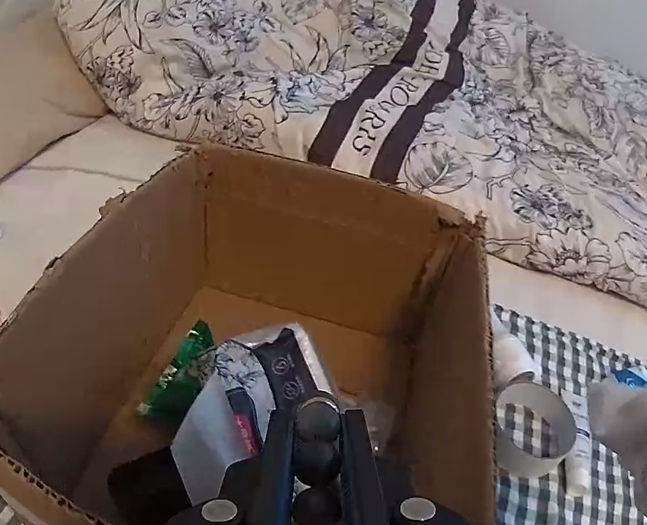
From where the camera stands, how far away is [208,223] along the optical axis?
369 millimetres

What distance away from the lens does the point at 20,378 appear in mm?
179

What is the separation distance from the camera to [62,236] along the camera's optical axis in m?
0.456

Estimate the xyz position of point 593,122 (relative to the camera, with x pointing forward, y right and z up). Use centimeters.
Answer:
(68.7, 48.8, 26.6)

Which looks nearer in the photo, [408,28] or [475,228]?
[475,228]

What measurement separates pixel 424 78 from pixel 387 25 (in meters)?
0.122

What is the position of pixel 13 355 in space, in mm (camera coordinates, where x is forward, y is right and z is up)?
(174, -147, -40)

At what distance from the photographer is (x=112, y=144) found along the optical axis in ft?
2.100

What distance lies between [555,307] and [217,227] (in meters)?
0.388

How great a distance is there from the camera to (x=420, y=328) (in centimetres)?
37.7

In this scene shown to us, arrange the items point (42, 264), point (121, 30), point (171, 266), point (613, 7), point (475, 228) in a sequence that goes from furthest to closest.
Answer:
point (613, 7) → point (121, 30) → point (42, 264) → point (171, 266) → point (475, 228)

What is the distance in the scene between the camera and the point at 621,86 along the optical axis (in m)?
0.704

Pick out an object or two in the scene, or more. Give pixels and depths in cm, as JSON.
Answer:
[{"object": "open cardboard box", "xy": [259, 241], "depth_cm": 36.9}, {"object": "green packet", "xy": [178, 369], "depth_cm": 31.0}, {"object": "floral quilt", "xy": [332, 50], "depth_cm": 72.8}]

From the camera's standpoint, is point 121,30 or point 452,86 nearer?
point 121,30

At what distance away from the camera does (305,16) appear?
28.60 inches

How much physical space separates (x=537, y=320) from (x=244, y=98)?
1.536 feet

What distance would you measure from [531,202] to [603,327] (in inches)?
7.13

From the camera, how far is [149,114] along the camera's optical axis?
65.3 cm
